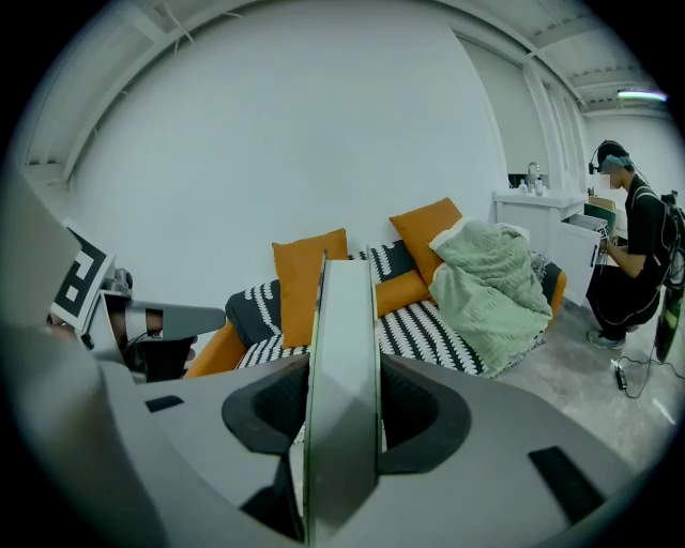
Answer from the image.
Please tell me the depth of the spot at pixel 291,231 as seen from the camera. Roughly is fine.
about 81 cm
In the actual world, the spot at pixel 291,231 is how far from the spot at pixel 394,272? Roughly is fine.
about 59 cm
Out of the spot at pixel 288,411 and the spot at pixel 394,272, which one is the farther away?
the spot at pixel 394,272
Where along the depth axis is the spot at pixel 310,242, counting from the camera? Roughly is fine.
about 73 cm
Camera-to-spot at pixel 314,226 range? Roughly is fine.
about 82 cm
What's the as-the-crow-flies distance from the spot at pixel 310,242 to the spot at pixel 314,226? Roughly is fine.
about 14 cm
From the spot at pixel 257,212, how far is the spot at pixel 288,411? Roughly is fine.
about 90 cm
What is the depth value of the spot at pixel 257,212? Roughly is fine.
about 76 cm
